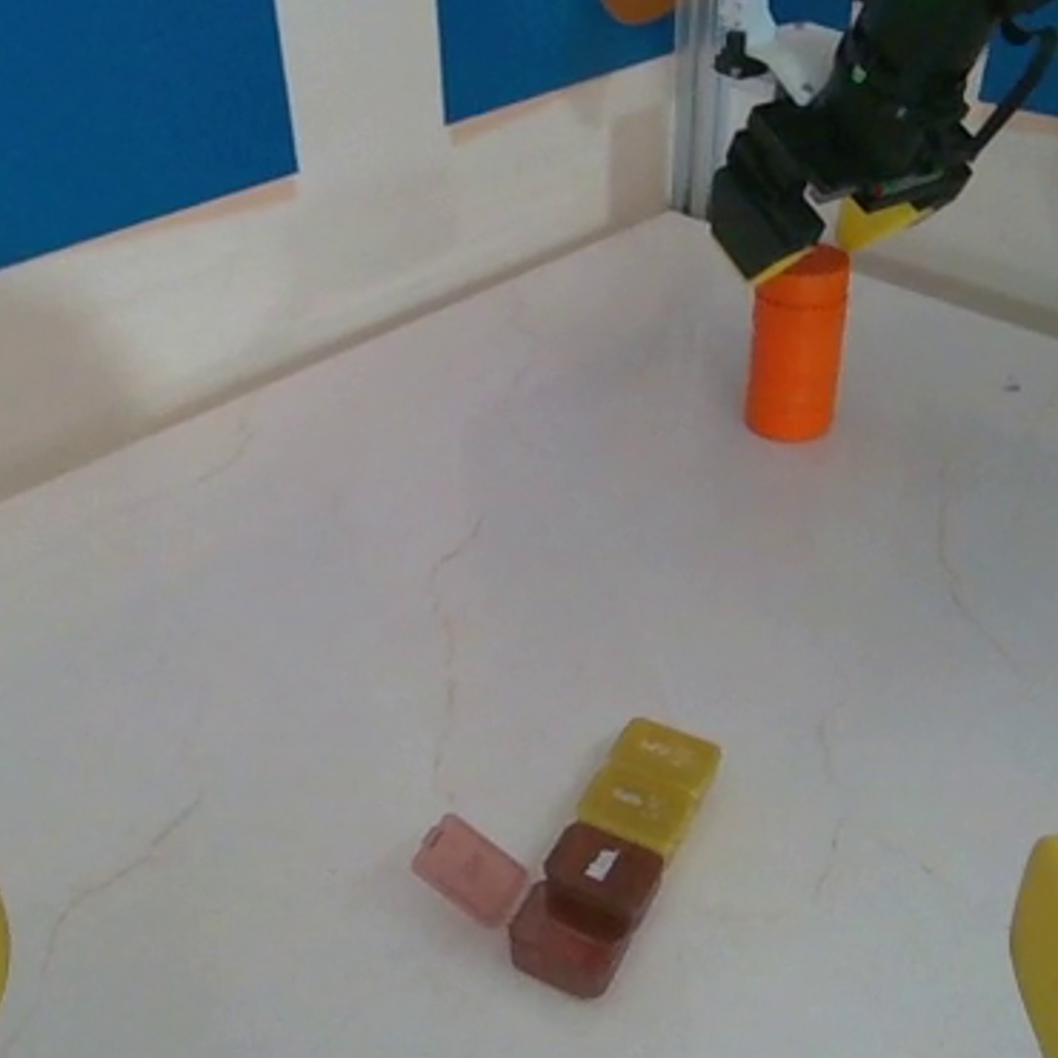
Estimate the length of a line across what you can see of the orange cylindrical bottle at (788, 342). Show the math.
Real size ~ 5.1 cm
Endpoints: (754, 339), (842, 347)
Size in the image = sqrt((842 - 754)**2 + (347 - 339)**2) = 88 px
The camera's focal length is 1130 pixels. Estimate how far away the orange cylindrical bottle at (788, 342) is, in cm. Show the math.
Depth = focal length * real size / size in the image = 1130 * 5.1 / 88 = 65.5 cm
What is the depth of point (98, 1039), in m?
0.390
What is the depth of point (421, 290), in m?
0.849
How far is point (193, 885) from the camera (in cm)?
44.1
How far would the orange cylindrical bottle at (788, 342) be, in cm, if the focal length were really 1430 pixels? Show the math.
Depth = focal length * real size / size in the image = 1430 * 5.1 / 88 = 82.9 cm
